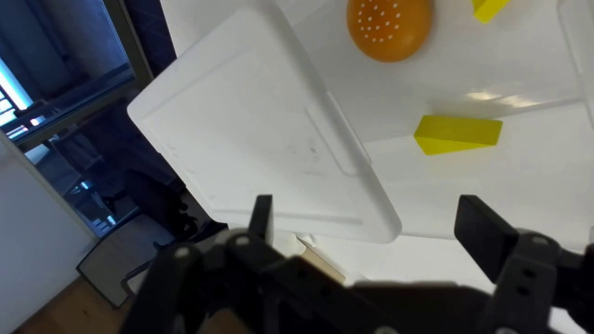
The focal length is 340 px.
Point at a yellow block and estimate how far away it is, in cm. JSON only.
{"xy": [457, 133], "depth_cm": 29.9}
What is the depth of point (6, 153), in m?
1.72
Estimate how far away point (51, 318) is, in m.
1.91
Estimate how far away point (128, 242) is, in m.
2.15
